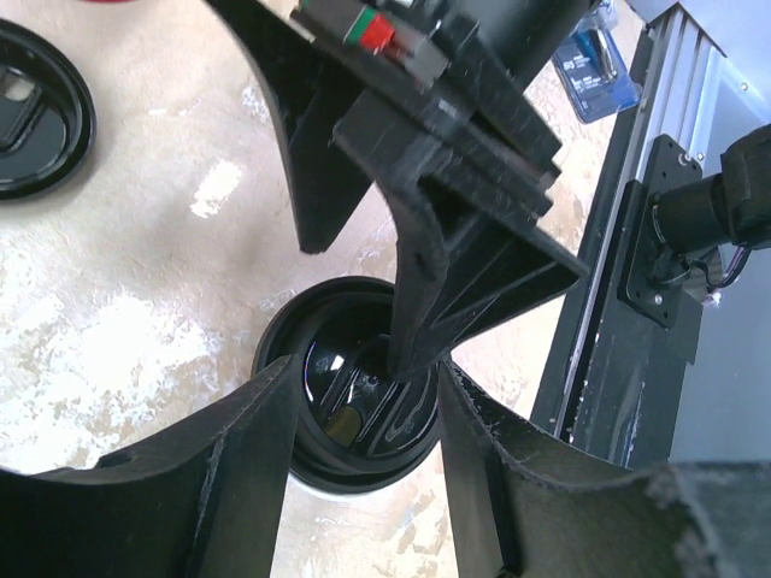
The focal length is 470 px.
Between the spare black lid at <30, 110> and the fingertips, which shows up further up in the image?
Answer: the spare black lid at <30, 110>
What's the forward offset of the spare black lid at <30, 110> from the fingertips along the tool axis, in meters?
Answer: 0.146 meters
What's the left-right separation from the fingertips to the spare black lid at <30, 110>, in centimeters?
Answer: left by 17.5 centimeters
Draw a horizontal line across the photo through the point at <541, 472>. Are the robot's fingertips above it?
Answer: yes
